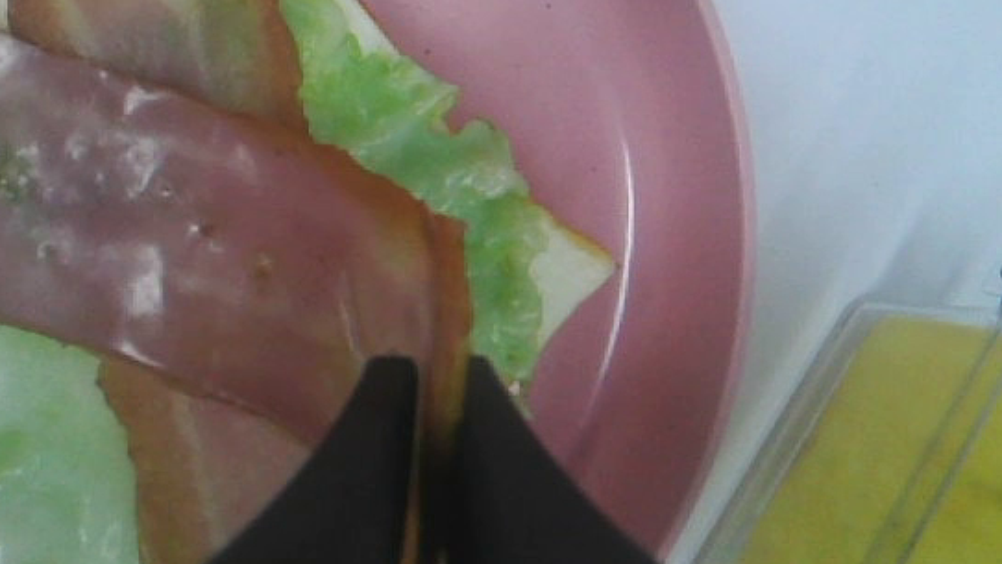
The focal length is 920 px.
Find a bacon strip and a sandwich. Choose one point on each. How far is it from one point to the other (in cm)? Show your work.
Bacon strip: pixel (50, 195), depth ≈ 13.9 cm
Sandwich: pixel (61, 457), depth ≈ 14.4 cm
Gap across the image ≈ 4.1 cm
Depth gap = 14.4 - 13.9 = 0.5 cm
Straight-line distance = √(gap across the image² + depth gap²) = √(4.1² + 0.5²) = 4.1 cm
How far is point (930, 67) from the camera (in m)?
0.237
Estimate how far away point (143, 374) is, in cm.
14.8
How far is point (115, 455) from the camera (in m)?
0.147
